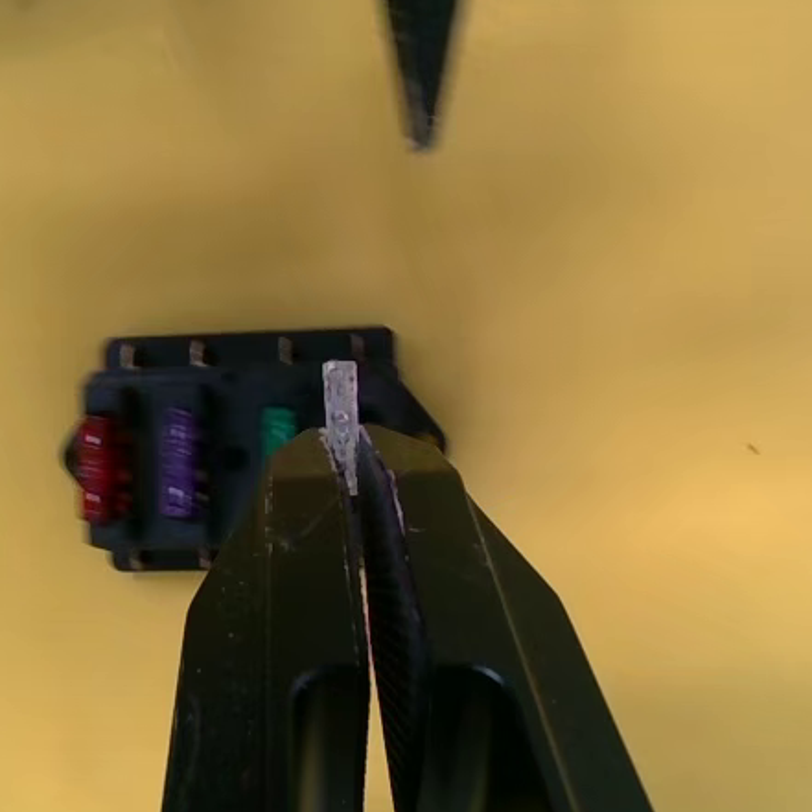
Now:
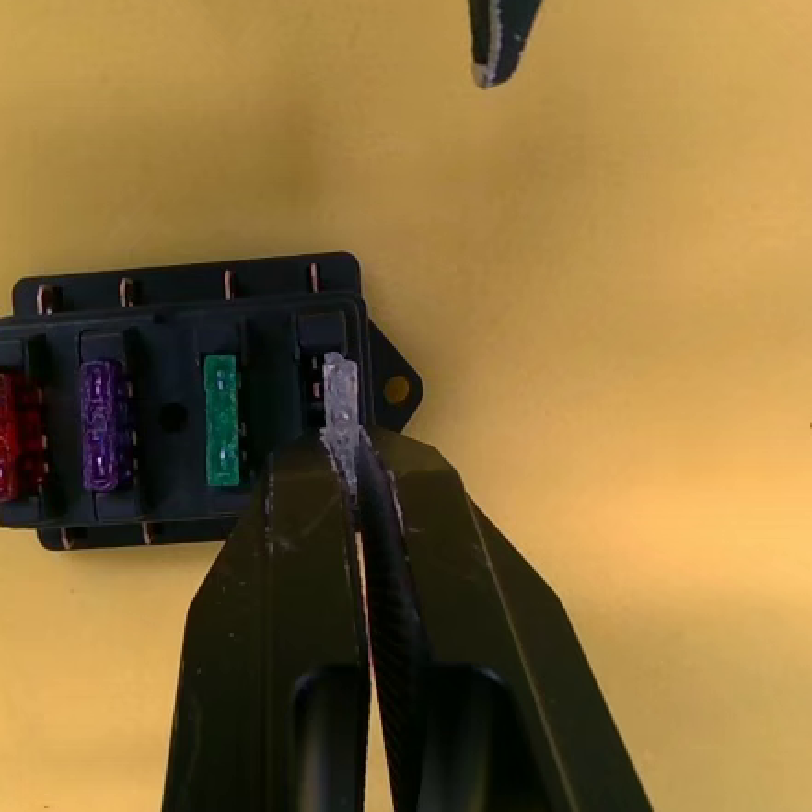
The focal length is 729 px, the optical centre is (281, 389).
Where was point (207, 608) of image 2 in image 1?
on the gripper
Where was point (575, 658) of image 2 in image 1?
on the gripper
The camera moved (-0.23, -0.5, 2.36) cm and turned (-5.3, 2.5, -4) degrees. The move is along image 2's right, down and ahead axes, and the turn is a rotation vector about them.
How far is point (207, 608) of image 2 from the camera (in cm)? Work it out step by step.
In image 1: it moves with the camera, so can't triangulate
Depth ≈ 6.4 cm
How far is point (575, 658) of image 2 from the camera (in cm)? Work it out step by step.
In image 1: it moves with the camera, so can't triangulate
Depth ≈ 6.1 cm
